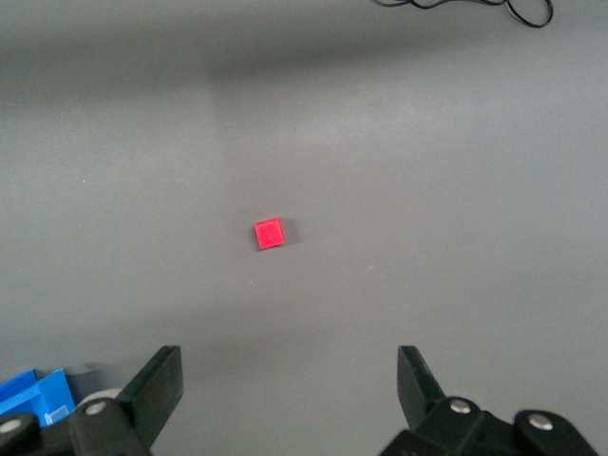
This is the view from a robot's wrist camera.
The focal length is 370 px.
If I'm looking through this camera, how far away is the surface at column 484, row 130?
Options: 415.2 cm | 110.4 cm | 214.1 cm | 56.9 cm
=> 56.9 cm
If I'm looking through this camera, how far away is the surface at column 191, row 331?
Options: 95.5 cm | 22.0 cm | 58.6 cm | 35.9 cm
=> 58.6 cm
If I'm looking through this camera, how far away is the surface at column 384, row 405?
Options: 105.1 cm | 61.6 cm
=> 61.6 cm
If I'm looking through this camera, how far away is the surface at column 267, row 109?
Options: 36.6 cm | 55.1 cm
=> 55.1 cm
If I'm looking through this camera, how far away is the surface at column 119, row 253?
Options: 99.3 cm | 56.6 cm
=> 56.6 cm
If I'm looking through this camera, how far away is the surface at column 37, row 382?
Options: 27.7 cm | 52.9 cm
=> 52.9 cm
